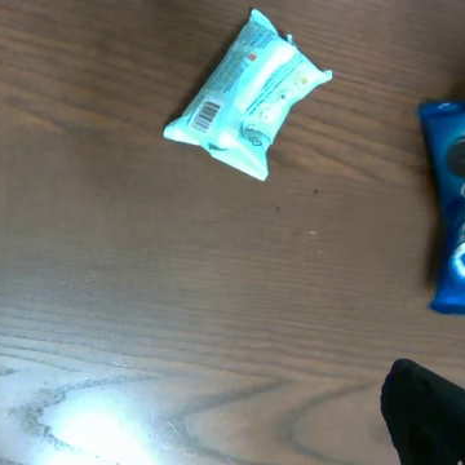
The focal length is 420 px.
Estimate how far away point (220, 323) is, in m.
0.343
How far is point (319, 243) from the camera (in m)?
0.362
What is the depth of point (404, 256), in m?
0.380
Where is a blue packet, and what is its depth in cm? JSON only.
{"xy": [460, 123], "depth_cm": 36.8}
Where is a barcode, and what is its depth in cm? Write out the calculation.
Position in the image: (202, 122)
Edges: (197, 130), (213, 100)
Size in pixels = √((213 − 197)² + (130 − 100)²) = 34 px
Actual size ≈ 2.5 cm
Depth = focal length × actual size / size in pixels = 420 × 2.5 / 34 = 30.9 cm
